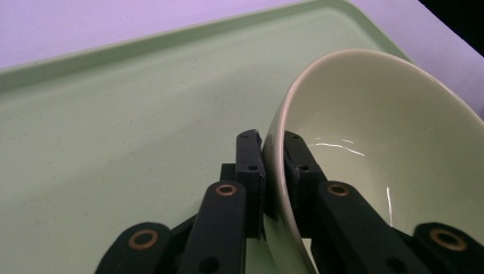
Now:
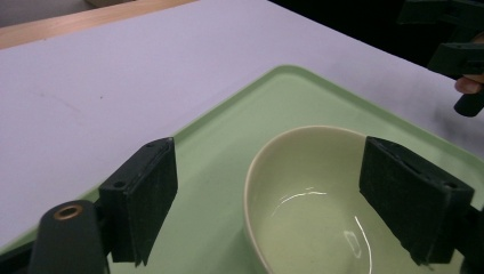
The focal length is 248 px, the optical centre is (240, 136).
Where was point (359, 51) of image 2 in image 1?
[418, 16]
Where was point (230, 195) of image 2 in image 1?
[245, 124]
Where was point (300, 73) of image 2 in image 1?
[353, 15]
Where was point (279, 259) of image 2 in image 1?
hidden
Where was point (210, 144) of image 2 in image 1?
[233, 58]
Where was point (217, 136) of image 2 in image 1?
[243, 52]
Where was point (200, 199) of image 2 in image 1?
[208, 117]
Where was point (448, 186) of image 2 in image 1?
on the gripper
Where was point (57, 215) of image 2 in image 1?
on the gripper
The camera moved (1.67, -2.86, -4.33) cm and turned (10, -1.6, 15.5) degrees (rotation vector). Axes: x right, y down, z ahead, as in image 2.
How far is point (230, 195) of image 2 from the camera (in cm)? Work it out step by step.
Same point in image 1: (245, 124)
Lens distortion: small
Corrected for the turn = (245, 124) rotated by (-10, 1.6, -15.5) degrees = (254, 165)
Disparity in y = 165 - 195 = -30 px
Pixels from centre = 165 - 136 = 29 px
Depth = (focal length * move down - pixels from centre * move ahead) / disparity = (248 * (-2.86) - 29 * (-4.33)) / (-30) = (-709.28 - (-125.57)) / (-30) = -583.71 / (-30) = 19.5 cm
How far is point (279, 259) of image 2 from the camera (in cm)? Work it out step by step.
Same point in image 1: hidden, so can't triangulate
Depth ~ 16.4 cm
